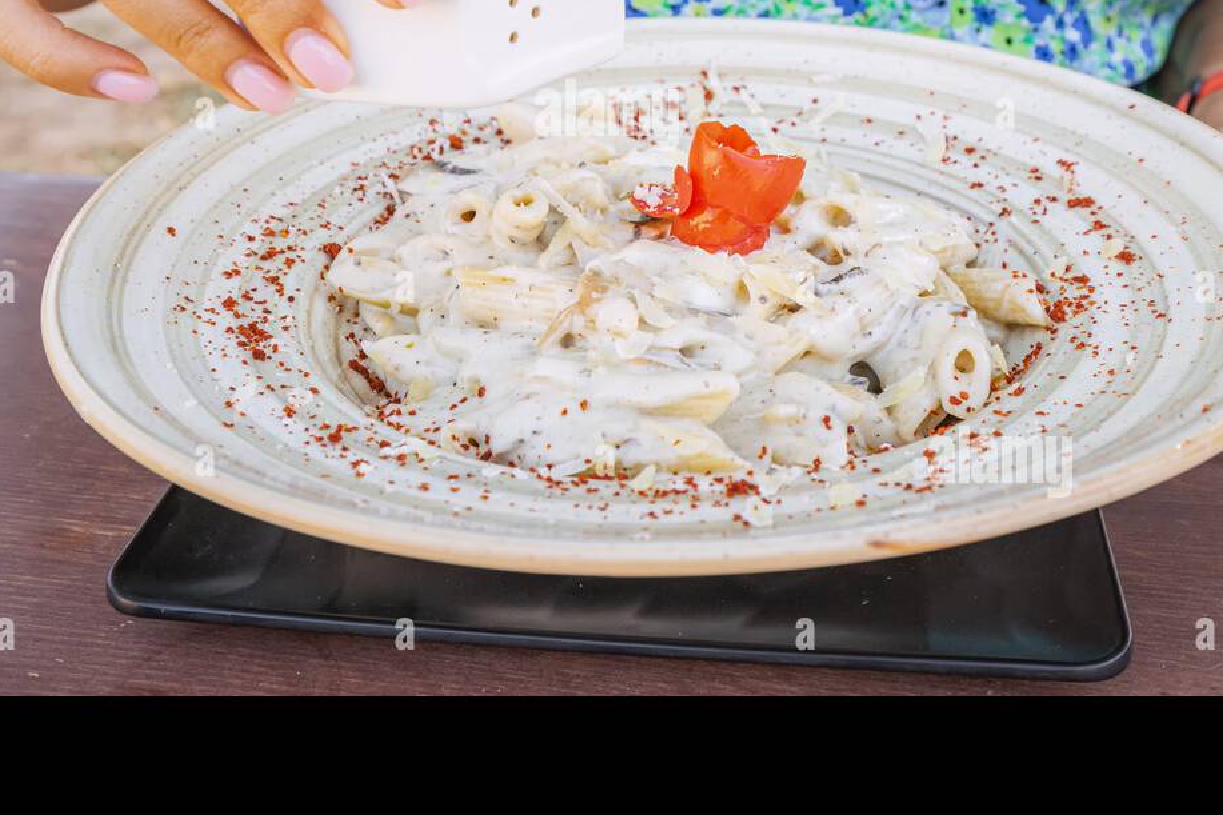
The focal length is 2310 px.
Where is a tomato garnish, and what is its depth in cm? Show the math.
Position in the image: (723, 191)
Edges: (639, 212), (804, 168)
Size in the image = √((804 − 639)² + (212 − 168)²) = 171 px
Actual size ≈ 4.0 cm
Depth = focal length × actual size / size in the image = 2310 × 4.0 / 171 = 54.0 cm
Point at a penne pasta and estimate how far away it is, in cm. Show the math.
Position in the image: (664, 319)
Edges: (327, 303), (1044, 324)
Size in the image = √((1044 − 327)² + (324 − 303)²) = 717 px
Actual size ≈ 16.0 cm
Depth = focal length × actual size / size in the image = 2310 × 16.0 / 717 = 51.5 cm
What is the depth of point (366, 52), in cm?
48.5
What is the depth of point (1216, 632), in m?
0.466
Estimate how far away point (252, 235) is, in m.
0.550
